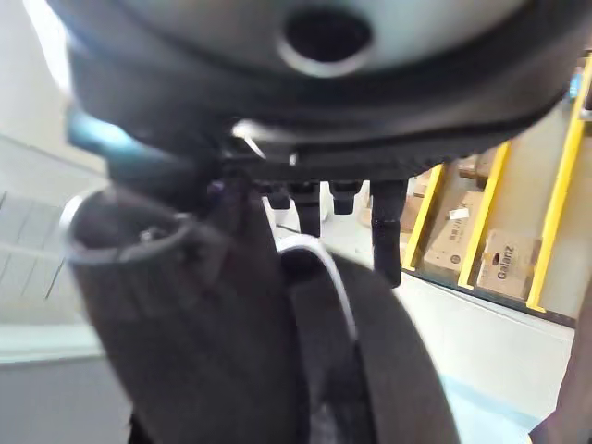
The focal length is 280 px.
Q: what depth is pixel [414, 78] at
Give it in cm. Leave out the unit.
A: 4.8
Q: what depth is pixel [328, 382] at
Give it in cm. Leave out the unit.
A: 6.0
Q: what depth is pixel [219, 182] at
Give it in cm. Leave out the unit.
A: 6.1
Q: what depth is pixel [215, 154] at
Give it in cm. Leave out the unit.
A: 6.1
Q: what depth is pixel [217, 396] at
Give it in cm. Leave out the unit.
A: 5.2
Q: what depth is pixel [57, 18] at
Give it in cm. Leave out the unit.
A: 4.1
